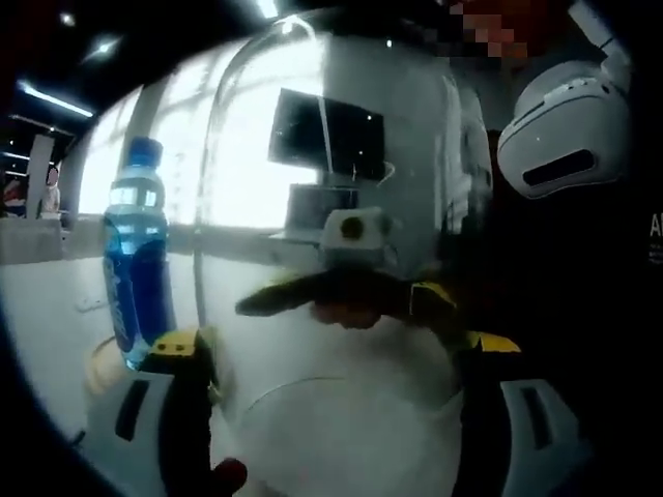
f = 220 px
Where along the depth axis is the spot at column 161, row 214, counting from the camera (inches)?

5.4

